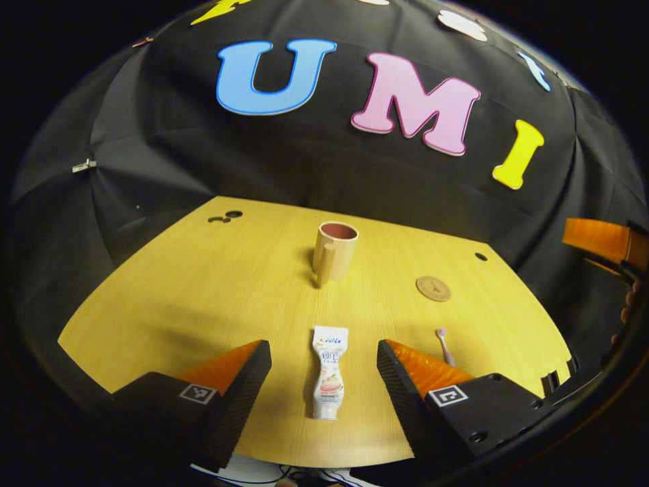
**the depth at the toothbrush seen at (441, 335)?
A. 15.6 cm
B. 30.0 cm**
B.

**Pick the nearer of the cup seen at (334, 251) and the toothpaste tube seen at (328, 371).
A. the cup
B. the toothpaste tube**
B.

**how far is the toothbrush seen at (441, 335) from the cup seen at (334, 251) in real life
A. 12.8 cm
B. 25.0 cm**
B.

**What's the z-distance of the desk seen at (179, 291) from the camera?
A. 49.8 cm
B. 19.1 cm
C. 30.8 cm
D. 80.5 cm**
C.

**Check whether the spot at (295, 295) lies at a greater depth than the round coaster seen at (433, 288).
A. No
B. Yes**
A.

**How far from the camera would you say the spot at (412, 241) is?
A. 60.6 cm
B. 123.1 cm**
A.

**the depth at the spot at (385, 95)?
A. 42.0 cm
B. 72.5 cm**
A.

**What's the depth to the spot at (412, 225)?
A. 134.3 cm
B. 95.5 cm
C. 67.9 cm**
C.

